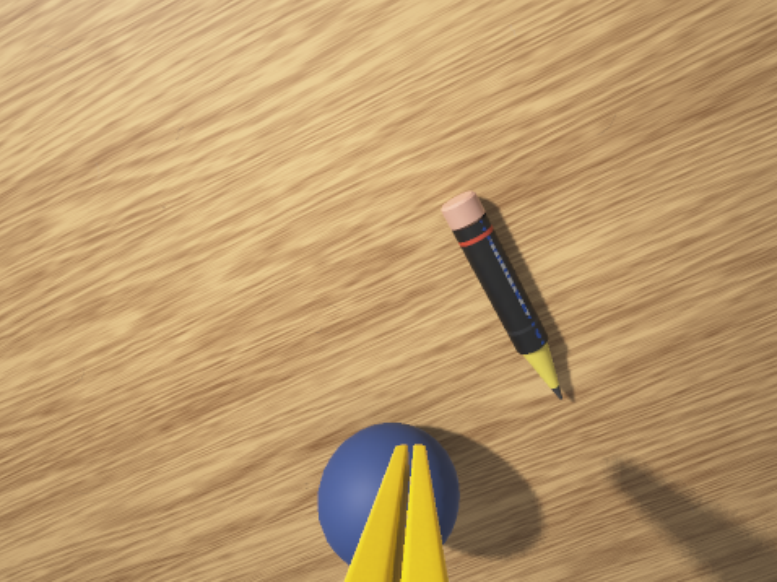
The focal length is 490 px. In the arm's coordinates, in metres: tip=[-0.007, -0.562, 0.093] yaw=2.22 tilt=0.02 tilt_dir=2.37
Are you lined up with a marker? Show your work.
Marker: at (501, 283)
Where the gripper would land: (418, 326)
Gap right in the picture ≈ 0.032 m
Gap up in the picture ≈ 0.024 m
Picture right, in the arm's axes = (cos(yaw), sin(yaw)) = (cos(2.22), sin(2.22)) = (-0.605, 0.797)
Picture up, in the arm's axes = (-sin(yaw), cos(yaw)) = (-0.797, -0.605)
Move = gap right × picture right + gap up × picture up = 0.032 × (-0.605, 0.797) + 0.024 × (-0.797, -0.605) = (-0.038, 0.011) m
Target = tip + move = (-0.007, -0.562) + (-0.038, 0.011) = (-0.045, -0.551) m
Distance to move = √((-0.038)² + 0.011²) = 0.040 m
Lined up (within 0.02 m)? 0.040 ≥ 0.02, so no
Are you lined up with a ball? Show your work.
Ball: at (363, 480)
Where the gripper would land: (418, 326)
Gap right in the picture ≈ -0.021 m
Gap up in the picture ≈ -0.039 m
Picture right, in the arm's axes = (cos(yaw), sin(yaw)) = (cos(2.22), sin(2.22)) = (-0.605, 0.797)
Picture up, in the arm's axes = (-sin(yaw), cos(yaw)) = (-0.797, -0.605)
Move = gap right × picture right + gap up × picture up = -0.021 × (-0.605, 0.797) + (-0.039) × (-0.797, -0.605) = (0.044, 0.007) m
Target = tip + move = (-0.007, -0.562) + (0.044, 0.007) = (0.037, -0.555) m
Distance to move = √(0.044² + 0.007²) = 0.045 m
Lined up (within 0.02 m)? 0.045 ≥ 0.02, so no
